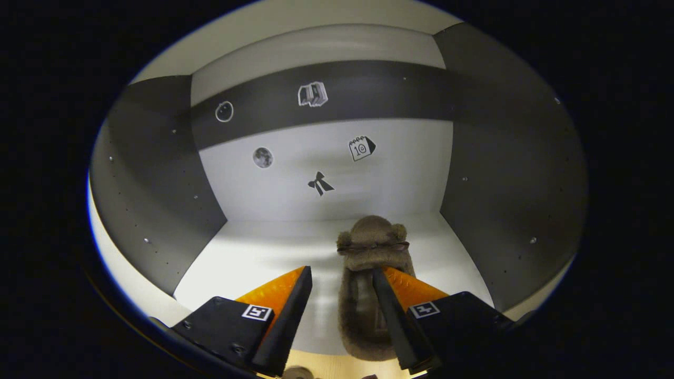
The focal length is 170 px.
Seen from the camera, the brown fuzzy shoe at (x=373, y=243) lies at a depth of 6.7 in.
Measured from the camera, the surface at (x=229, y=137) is 9.9 in away.
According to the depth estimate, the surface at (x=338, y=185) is 11.7 in from the camera.
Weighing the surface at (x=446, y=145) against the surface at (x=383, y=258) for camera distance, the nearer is the surface at (x=383, y=258).
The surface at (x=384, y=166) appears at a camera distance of 10.8 in.
